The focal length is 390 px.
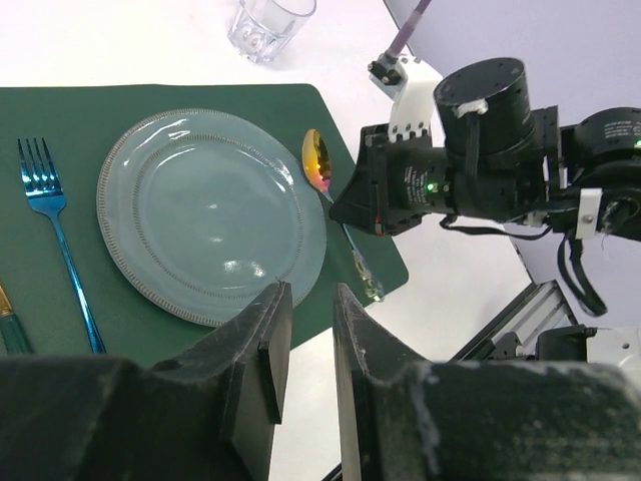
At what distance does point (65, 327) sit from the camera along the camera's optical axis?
0.281 meters

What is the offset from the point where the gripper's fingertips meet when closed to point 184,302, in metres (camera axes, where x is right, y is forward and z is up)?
(-0.110, 0.171, -0.031)

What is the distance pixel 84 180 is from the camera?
323 mm

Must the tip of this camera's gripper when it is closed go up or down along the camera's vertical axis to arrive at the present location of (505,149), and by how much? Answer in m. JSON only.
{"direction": "up", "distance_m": 0.078}

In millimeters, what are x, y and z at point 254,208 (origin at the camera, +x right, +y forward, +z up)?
(-71, 401, 36)

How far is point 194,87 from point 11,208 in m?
0.215

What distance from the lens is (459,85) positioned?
25.3cm

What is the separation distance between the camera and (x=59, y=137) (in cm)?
32.3

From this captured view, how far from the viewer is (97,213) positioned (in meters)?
0.302

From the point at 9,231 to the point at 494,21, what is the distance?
75.1 cm

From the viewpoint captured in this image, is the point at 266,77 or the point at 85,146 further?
the point at 266,77

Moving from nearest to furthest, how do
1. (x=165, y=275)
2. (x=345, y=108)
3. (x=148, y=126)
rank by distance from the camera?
(x=165, y=275) → (x=148, y=126) → (x=345, y=108)

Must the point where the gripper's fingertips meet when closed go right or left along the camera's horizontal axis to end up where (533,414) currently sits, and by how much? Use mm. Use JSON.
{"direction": "right", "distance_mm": 22}

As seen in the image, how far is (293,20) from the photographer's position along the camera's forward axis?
435mm

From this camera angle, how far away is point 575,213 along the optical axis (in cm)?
25.5

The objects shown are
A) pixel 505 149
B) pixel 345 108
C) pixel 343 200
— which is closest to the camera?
pixel 505 149

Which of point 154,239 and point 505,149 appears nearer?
point 505,149

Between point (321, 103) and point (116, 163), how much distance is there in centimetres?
29.2

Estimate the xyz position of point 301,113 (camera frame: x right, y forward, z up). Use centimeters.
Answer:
(-2.9, 50.1, 16.7)

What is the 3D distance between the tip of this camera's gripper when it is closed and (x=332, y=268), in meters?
0.294

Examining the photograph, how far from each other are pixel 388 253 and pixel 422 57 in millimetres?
487

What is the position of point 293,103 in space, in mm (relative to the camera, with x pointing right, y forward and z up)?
(-39, 499, 179)

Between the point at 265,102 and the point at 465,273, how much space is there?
37.2 cm

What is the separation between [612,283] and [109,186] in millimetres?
757

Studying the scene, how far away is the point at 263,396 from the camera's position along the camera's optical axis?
0.089 meters

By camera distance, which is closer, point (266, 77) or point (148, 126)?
point (148, 126)

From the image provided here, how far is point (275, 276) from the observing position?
387 millimetres
